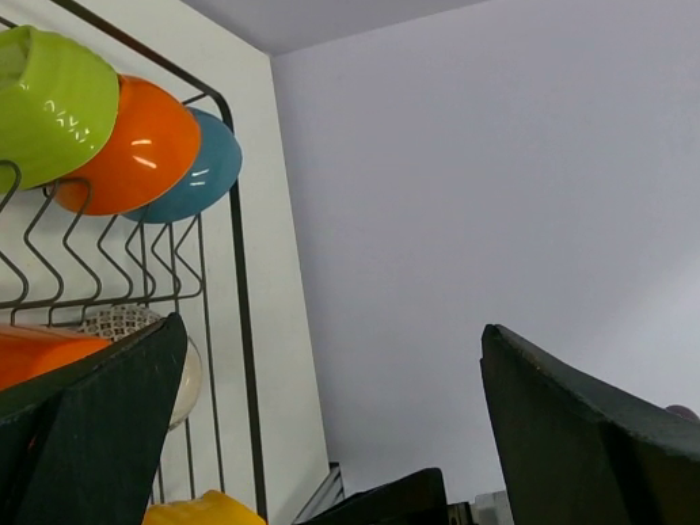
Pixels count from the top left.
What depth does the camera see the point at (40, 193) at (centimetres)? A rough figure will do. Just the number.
41

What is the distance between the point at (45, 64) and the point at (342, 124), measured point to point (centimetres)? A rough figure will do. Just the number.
61

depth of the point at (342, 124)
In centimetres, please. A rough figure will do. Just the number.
87

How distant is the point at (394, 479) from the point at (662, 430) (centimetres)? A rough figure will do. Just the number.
90

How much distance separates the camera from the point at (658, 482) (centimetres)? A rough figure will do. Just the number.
6

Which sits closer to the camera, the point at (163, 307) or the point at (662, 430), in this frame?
point at (662, 430)

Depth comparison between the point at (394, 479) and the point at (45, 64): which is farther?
point at (394, 479)

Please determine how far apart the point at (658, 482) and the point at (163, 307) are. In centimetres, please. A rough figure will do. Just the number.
53

